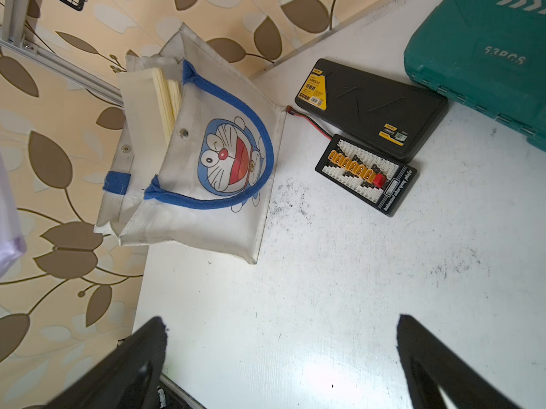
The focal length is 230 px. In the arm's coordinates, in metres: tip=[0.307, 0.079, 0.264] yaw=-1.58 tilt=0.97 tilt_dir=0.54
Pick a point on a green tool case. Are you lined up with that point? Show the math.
Green tool case: pixel (508, 56)
Spot straight below the gripper: (401, 298)
Error right in the picture: about 0.143 m
Error up in the picture: about 0.221 m
Picture right, in the arm's axes = (cos(yaw), sin(yaw)) = (cos(-1.58), sin(-1.58)) = (-0.009, -1.000)
Picture up, in the arm's axes = (-sin(yaw), cos(yaw)) = (1.000, -0.009)
Move = error right * picture right + error up * picture up = 0.143 * (-0.009, -1.000) + 0.221 * (1.000, -0.009) = (0.220, -0.145) m
New position = tip + move = (0.307, 0.079) + (0.220, -0.145) = (0.527, -0.066) m
Length of the move = sqrt(0.220^2 + (-0.145)^2) = 0.263 m
Lined up (within 0.02 m)? 0.263 >= 0.02, so no
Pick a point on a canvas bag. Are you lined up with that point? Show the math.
Canvas bag: pixel (199, 205)
Spot straight below the gripper: (401, 298)
Error right in the picture: about -0.209 m
Error up in the picture: about 0.113 m
Picture right, in the arm's axes = (cos(yaw), sin(yaw)) = (cos(-1.58), sin(-1.58)) = (-0.009, -1.000)
Picture up, in the arm's axes = (-sin(yaw), cos(yaw)) = (1.000, -0.009)
Move = error right * picture right + error up * picture up = -0.209 * (-0.009, -1.000) + 0.113 * (1.000, -0.009) = (0.115, 0.208) m
New position = tip + move = (0.307, 0.079) + (0.115, 0.208) = (0.422, 0.287) m
Length of the move = sqrt(0.115^2 + 0.208^2) = 0.238 m
Lined up (within 0.02 m)? 0.238 >= 0.02, so no
